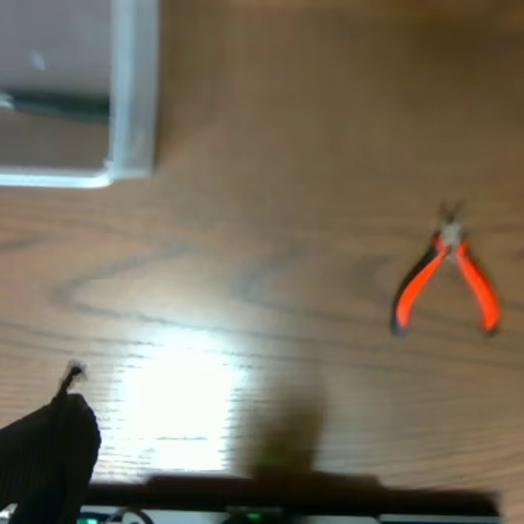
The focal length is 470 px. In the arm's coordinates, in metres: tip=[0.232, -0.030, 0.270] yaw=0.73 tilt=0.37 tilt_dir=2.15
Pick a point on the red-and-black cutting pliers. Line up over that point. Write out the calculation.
Red-and-black cutting pliers: pixel (450, 242)
Spot straight below the gripper: (300, 281)
Offset right in the picture ≈ 0.116 m
Offset up in the picture ≈ 0.032 m
Picture right, in the arm's axes = (cos(yaw), sin(yaw)) = (cos(0.73), sin(0.73)) = (0.745, 0.667)
Picture up, in the arm's axes = (-sin(yaw), cos(yaw)) = (-0.667, 0.745)
Move = offset right × picture right + offset up × picture up = 0.116 × (0.745, 0.667) + 0.032 × (-0.667, 0.745) = (0.065, 0.101) m
Target = tip + move = (0.232, -0.030) + (0.065, 0.101) = (0.297, 0.071) m
Distance to move = √(0.065² + 0.101²) = 0.120 m
Lined up to begin with (within 0.02 m)? 0.120 ≥ 0.02, so no
